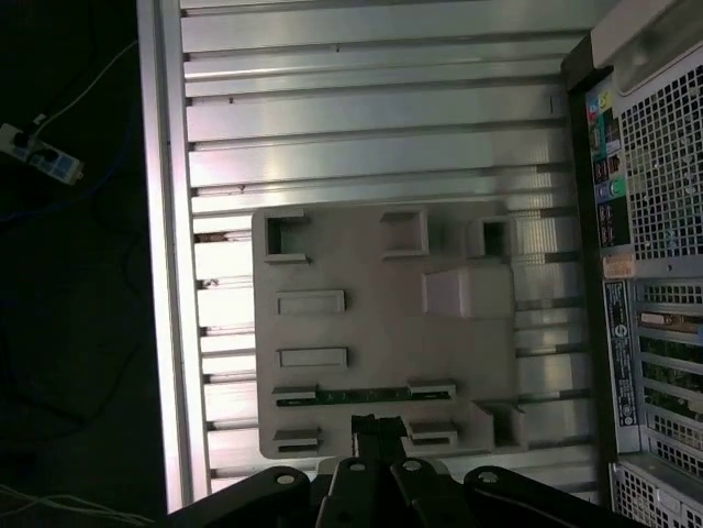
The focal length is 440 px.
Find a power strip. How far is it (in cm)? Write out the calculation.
Position in the image: (64, 167)
Edges: (33, 167), (45, 143)
Size in pixels = √((45 − 33)² + (167 − 143)²) = 27 px
True size ≈ 7.2 cm
Depth = focal length × true size ÷ size in pixels = 440 × 7.2 ÷ 27 = 117.3 cm
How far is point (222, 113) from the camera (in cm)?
37.5
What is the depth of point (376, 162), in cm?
37.7
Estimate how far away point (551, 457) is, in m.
0.371
